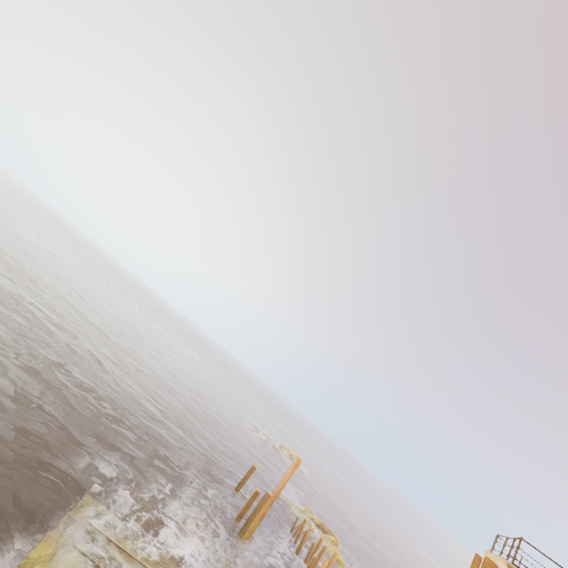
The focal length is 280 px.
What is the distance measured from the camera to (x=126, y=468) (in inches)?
630

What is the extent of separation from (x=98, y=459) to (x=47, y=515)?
490 cm

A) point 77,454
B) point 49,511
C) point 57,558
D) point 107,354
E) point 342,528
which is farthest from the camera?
point 342,528

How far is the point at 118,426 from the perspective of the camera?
19344 millimetres

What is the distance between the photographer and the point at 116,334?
4222 centimetres

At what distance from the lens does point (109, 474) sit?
1455 cm

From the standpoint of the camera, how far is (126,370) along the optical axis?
30.8 m

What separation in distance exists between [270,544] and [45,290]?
3691 centimetres

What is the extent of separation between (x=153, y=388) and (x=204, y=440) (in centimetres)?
846

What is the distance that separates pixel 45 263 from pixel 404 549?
89222 millimetres

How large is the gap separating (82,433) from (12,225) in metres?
67.0

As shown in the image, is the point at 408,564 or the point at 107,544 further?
the point at 408,564

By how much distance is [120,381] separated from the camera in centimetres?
2683

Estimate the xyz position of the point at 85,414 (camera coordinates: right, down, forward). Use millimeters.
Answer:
(-12430, 8148, 17797)

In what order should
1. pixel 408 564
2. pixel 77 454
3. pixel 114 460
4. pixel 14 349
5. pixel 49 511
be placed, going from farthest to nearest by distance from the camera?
pixel 408 564 → pixel 14 349 → pixel 114 460 → pixel 77 454 → pixel 49 511

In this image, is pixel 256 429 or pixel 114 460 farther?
pixel 256 429

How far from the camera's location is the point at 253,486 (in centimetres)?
2777

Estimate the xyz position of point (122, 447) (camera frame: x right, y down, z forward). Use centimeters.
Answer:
(-993, 1009, 1750)

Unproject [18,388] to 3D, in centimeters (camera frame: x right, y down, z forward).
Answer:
(-1432, 562, 1530)

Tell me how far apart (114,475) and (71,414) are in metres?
4.69

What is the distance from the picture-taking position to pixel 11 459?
11250mm

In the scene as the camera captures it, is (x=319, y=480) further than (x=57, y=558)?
Yes

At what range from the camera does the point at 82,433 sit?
15898 mm
